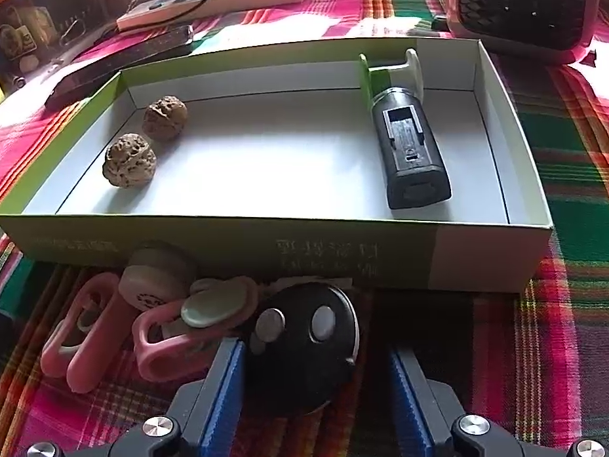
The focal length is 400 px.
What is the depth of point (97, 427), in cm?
12.3
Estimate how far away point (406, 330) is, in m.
0.132
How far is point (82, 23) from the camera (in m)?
0.511
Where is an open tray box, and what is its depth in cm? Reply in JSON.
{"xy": [530, 175], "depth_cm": 12.4}
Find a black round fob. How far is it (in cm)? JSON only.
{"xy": [304, 345], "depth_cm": 10.5}
